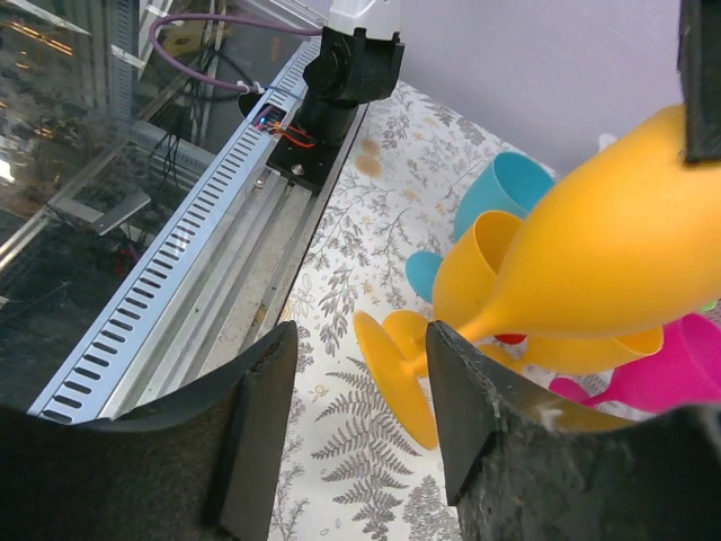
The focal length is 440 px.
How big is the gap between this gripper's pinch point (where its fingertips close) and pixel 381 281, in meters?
0.337

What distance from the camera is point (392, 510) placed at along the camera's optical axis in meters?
0.359

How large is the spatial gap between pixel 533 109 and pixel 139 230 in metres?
0.693

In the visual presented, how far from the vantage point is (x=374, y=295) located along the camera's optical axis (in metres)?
0.470

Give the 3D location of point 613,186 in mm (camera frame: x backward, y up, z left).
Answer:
(-171, 35, -97)

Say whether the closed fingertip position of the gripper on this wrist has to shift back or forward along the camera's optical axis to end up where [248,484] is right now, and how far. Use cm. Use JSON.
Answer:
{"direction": "back", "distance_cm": 6.3}

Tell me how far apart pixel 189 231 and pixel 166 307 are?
8.3 cm

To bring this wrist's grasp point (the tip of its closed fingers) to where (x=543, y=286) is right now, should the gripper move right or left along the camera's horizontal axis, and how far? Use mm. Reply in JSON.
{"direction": "right", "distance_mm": 76}

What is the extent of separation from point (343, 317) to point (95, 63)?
1.273 ft

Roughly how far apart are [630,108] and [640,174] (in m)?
0.724

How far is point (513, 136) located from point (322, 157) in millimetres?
461

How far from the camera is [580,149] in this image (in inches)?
32.46

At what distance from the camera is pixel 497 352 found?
0.494 m

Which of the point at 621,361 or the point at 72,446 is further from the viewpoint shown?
the point at 621,361

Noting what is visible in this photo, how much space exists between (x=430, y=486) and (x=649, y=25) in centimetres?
72.5

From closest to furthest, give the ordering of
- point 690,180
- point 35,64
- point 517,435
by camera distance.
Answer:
point 517,435
point 690,180
point 35,64

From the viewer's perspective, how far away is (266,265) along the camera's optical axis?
0.434 m

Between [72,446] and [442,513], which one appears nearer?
[72,446]

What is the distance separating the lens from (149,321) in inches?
14.05

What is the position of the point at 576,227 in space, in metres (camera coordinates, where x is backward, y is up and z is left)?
(-0.175, 0.019, -0.084)

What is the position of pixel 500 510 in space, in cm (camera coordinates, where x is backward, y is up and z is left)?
(-7.1, -3.8, -2.2)

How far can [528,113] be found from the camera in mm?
796

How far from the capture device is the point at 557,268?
0.180 m

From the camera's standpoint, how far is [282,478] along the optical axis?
1.107ft

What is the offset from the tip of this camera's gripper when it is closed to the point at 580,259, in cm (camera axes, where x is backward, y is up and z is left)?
(-2.4, 2.5, -8.6)

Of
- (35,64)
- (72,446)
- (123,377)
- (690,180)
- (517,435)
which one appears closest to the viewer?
(72,446)

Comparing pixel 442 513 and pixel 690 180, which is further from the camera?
pixel 442 513
